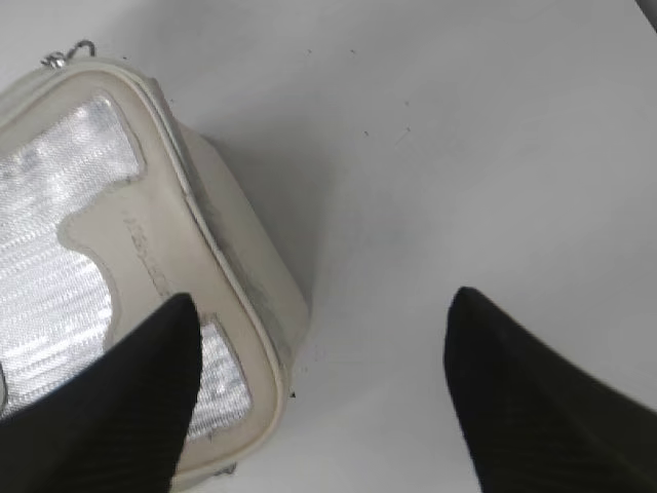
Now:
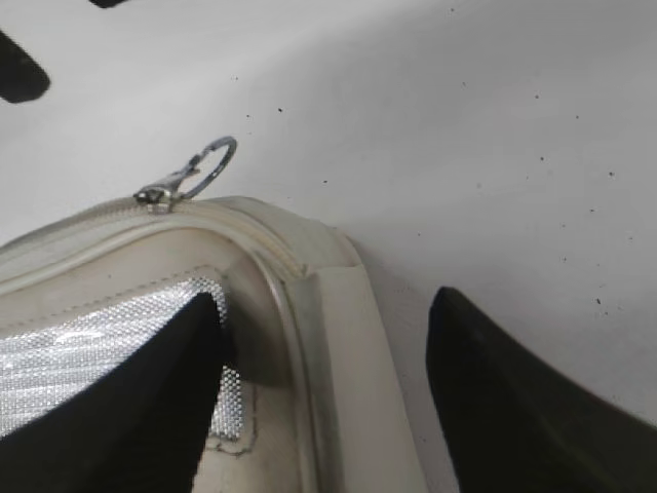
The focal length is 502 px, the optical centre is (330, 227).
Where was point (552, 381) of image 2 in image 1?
on the gripper
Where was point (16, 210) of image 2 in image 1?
out of view
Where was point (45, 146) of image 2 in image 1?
out of view
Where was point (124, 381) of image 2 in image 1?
on the gripper
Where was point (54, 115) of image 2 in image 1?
out of view
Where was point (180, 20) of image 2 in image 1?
[51, 25]
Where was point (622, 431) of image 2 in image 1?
on the gripper
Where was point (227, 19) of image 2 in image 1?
[87, 18]
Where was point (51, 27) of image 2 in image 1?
out of view
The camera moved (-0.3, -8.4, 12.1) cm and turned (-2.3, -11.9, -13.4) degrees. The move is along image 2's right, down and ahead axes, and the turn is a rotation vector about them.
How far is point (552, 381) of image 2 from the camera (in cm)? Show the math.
In image 1: it moves with the camera, so can't triangulate
Depth by eye ~ 8.0 cm
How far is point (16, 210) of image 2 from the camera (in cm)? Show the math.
In image 1: out of view, so can't triangulate
Depth by eye ~ 28.2 cm
